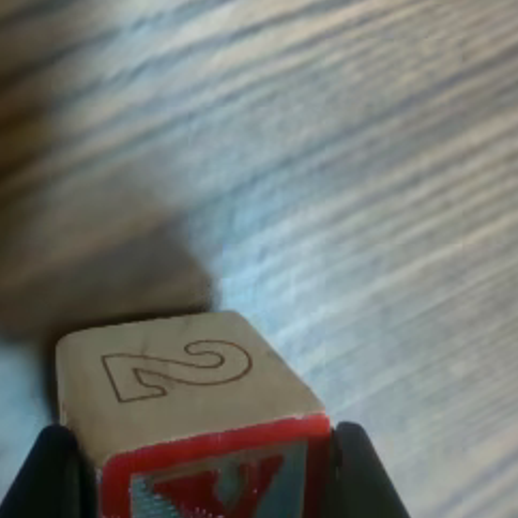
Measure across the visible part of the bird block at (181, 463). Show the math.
Actual size: about 2.9 cm
Endpoints: (94, 471), (326, 450)
Apparent size = sqrt((326 - 94)^2 + (471 - 450)^2) = 233 px
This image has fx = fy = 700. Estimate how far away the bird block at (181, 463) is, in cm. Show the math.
Distance from the camera = focal length * actual size / apparent size = 700 * 2.9 / 233 = 8.7 cm
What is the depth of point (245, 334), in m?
0.104
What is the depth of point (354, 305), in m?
0.125
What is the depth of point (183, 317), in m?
0.110
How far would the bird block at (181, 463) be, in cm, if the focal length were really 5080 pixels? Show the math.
Distance from the camera = focal length * actual size / apparent size = 5080 * 2.9 / 233 = 63.2 cm
